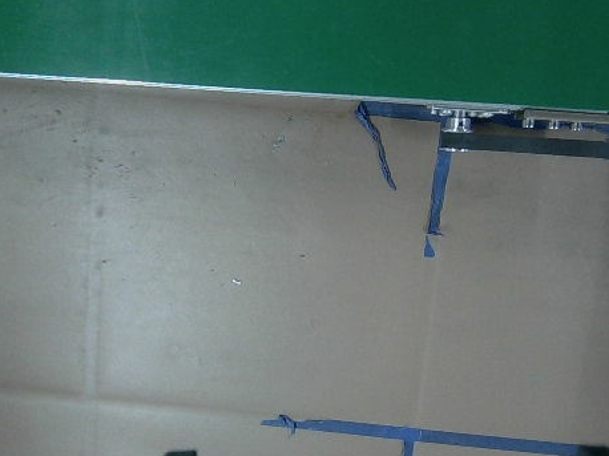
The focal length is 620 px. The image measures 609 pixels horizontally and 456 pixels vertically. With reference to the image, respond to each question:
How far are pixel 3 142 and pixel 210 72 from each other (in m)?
0.190

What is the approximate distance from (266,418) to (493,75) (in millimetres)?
297

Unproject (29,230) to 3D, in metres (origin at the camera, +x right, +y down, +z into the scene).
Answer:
(-0.203, 0.002, 0.469)

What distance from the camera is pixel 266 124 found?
0.442 m

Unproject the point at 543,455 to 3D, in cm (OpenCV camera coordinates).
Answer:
(18.1, 17.3, 45.7)

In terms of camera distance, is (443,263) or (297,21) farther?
(443,263)

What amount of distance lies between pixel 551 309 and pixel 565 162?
10.6 cm

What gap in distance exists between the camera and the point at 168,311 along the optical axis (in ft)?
1.537

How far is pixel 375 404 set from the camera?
464mm

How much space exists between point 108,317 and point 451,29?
31.7cm

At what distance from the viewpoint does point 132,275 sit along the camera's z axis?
467 millimetres

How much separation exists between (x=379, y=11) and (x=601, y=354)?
29.2 centimetres

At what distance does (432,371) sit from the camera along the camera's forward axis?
45.6cm

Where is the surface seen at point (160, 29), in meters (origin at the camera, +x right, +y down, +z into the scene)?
(-0.084, -0.116, 0.369)

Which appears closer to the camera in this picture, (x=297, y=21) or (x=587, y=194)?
(x=297, y=21)

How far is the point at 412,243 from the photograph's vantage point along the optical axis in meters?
0.445

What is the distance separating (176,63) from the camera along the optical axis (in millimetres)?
371

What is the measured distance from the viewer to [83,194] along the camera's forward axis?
0.461 metres

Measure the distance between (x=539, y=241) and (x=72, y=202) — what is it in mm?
340

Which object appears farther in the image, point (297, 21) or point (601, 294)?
point (601, 294)

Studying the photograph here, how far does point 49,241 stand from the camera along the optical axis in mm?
469

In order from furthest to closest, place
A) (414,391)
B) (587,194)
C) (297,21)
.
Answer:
(414,391) → (587,194) → (297,21)

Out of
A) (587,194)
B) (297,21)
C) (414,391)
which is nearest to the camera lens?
(297,21)
